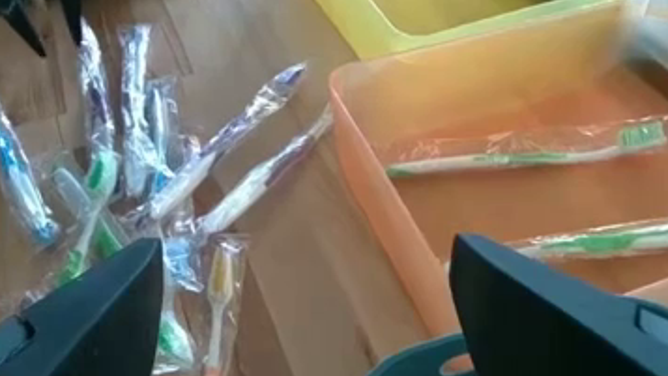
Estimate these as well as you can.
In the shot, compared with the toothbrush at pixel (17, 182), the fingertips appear lower.
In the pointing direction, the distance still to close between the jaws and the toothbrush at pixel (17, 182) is 26.0 cm.
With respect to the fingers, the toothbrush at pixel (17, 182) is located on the left.
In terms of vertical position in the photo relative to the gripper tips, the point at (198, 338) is further down.
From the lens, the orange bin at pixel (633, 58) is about 43.2 cm away.
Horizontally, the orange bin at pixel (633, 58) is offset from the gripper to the right.
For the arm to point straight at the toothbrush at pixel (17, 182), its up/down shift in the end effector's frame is 9.9 cm down.
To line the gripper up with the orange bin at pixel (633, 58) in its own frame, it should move 25.6 cm right and 3.4 cm down.
